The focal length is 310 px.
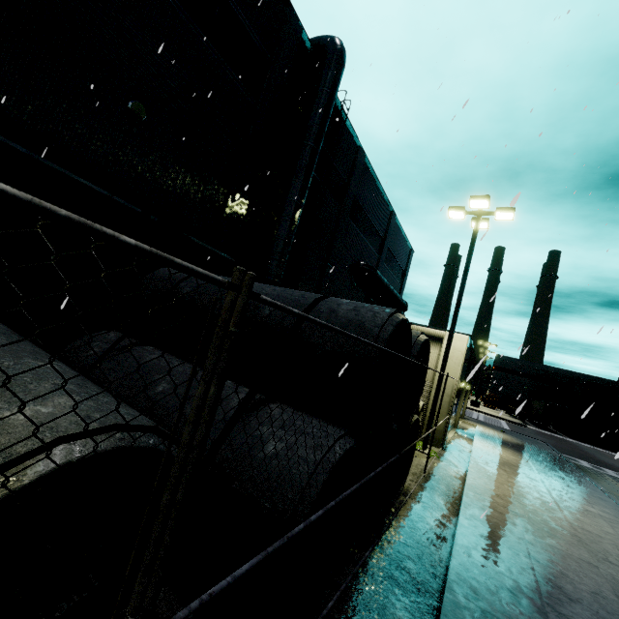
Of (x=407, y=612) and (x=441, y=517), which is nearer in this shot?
(x=407, y=612)

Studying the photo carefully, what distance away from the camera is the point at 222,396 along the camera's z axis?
4.26 meters

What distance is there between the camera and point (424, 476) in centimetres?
909

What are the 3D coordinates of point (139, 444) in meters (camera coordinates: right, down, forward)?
(-1.22, 0.97, 2.22)

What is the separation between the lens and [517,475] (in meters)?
11.9

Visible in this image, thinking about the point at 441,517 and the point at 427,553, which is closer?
the point at 427,553

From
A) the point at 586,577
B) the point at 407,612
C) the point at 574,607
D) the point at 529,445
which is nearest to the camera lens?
the point at 407,612

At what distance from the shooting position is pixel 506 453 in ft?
52.1

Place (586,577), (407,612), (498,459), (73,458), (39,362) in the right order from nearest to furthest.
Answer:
1. (73,458)
2. (39,362)
3. (407,612)
4. (586,577)
5. (498,459)

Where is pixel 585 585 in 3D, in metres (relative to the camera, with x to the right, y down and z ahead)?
(4.79, 4.79, 5.36)

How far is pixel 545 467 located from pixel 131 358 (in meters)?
18.8

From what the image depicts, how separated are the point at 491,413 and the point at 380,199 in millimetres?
36590

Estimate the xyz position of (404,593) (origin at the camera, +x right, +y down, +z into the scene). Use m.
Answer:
(1.31, 3.89, 4.24)

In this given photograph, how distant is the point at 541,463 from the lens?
51.5 ft

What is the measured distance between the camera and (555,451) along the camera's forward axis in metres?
22.1

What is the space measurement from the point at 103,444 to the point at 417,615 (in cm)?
457

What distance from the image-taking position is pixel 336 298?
5.07 m

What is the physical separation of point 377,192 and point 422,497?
66.3ft

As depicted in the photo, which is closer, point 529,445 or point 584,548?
point 584,548

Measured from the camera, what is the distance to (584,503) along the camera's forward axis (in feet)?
34.8

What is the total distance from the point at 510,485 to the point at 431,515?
538cm

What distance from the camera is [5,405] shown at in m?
2.14

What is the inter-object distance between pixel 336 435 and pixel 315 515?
989 millimetres
